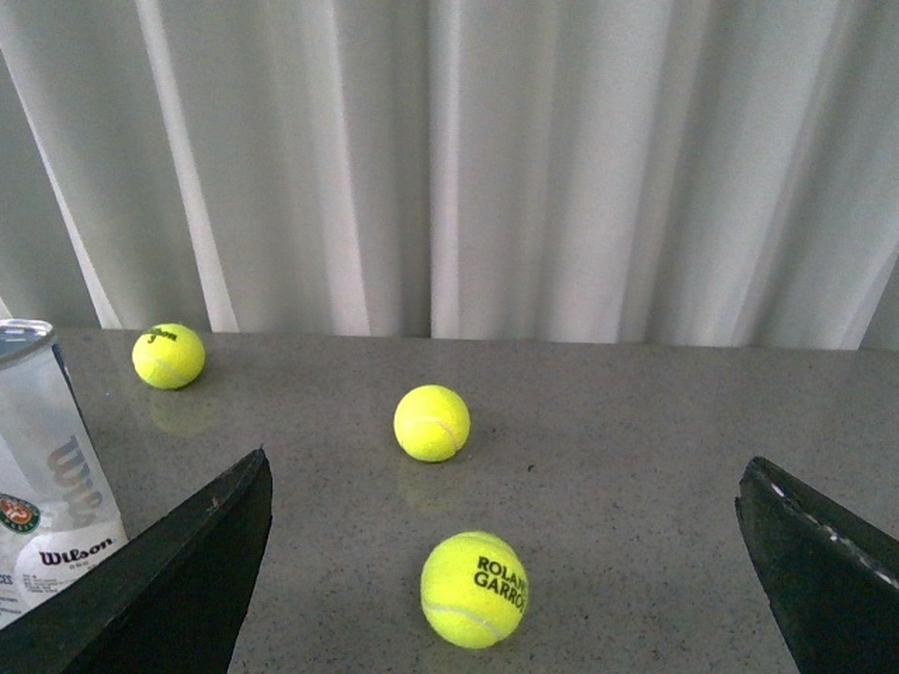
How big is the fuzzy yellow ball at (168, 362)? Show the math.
Real size ≈ 6.8 cm
Edges: (168, 323), (168, 388)
Size in pixels = 388 - 323 = 65 px
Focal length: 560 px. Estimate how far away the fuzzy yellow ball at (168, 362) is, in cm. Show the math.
Depth = focal length * real size / size in pixels = 560 * 6.8 / 65 = 58.6 cm
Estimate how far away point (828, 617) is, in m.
0.079
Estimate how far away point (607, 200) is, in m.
0.608
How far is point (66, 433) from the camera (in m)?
0.283
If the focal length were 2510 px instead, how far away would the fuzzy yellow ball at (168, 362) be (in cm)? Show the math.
Depth = focal length * real size / size in pixels = 2510 * 6.8 / 65 = 262.6 cm
